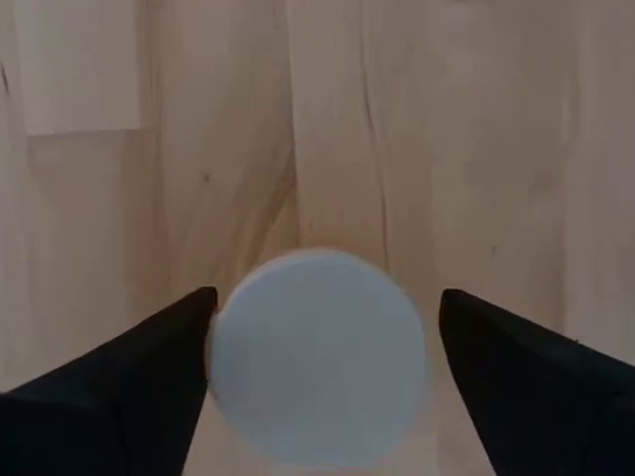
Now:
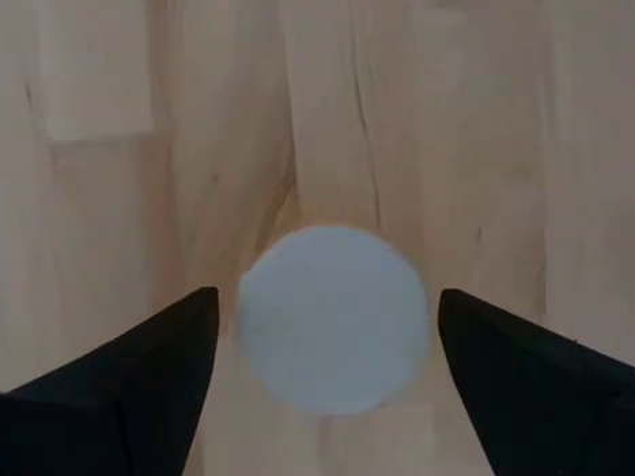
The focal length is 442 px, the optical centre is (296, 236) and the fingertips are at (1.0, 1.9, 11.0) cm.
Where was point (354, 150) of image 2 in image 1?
[360, 153]
